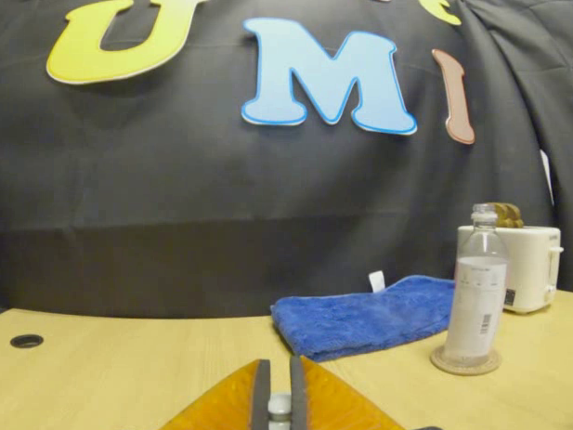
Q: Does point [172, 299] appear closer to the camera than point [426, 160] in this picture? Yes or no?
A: yes
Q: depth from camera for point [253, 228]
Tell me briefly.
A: The depth is 19.9 inches.
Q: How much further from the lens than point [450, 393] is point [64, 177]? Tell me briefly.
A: Estimated 8.1 inches.
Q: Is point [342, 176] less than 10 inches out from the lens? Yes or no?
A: no
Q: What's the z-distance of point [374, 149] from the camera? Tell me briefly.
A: It's roughly 22.3 inches from the lens.
